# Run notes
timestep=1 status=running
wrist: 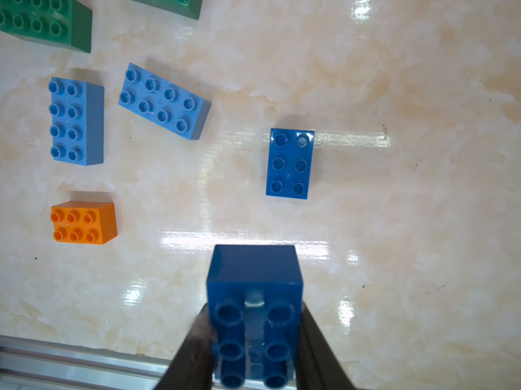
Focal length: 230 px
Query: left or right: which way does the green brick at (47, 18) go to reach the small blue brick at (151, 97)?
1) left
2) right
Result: 2
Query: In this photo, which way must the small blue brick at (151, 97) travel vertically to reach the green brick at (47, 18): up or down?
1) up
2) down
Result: 1
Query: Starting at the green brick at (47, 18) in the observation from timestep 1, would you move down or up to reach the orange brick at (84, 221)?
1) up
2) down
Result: 2
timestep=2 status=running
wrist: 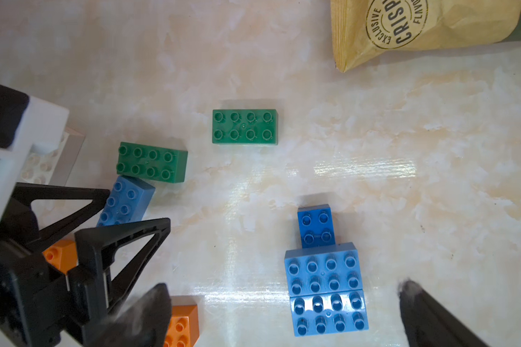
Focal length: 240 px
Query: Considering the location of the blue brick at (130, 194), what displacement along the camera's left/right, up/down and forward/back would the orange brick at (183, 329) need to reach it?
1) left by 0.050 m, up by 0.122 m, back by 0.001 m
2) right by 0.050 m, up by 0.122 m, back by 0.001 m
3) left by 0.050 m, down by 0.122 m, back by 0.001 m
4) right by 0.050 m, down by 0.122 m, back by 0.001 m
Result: 1
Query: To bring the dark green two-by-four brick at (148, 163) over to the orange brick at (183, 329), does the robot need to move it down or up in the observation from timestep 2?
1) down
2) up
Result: 1
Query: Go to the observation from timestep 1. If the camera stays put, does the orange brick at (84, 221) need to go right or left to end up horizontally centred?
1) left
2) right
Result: 2
